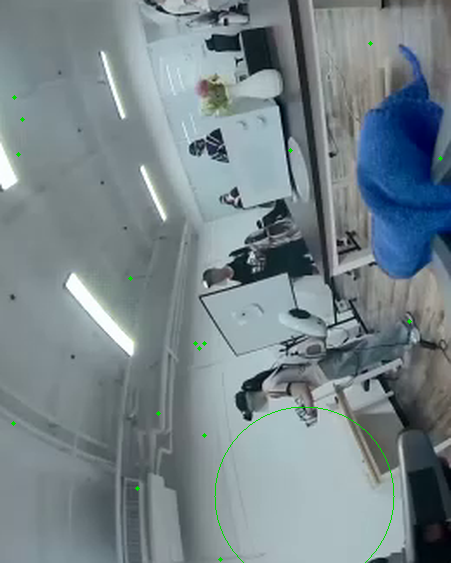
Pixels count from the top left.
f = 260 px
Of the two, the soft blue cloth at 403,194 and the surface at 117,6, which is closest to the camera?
the soft blue cloth at 403,194

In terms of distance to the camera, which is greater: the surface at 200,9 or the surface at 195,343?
the surface at 195,343

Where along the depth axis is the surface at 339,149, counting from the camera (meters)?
2.20m

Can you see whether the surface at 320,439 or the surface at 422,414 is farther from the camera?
the surface at 320,439

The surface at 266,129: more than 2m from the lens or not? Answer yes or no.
no

